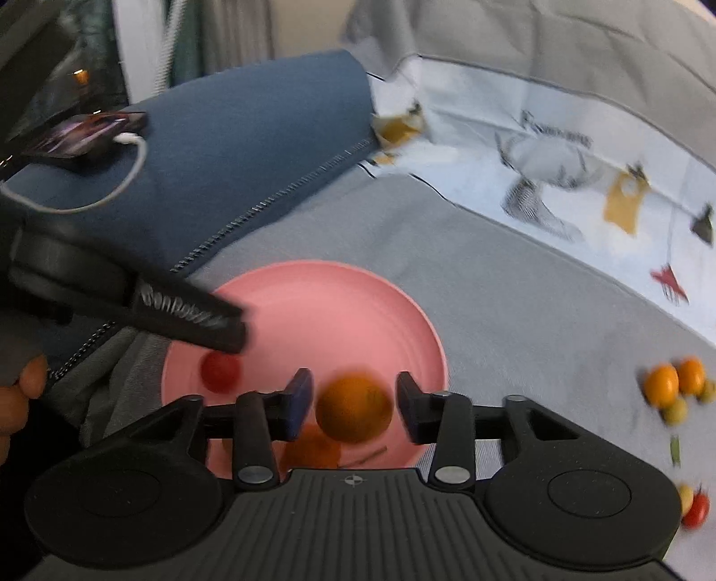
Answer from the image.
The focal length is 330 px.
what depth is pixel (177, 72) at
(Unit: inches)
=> 21.6 in
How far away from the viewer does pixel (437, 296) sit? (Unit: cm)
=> 29.6 cm
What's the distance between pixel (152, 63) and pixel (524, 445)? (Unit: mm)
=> 1117 mm
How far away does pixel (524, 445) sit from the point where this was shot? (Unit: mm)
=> 64 mm
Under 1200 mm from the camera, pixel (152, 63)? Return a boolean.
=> true
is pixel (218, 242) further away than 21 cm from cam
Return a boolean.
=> true
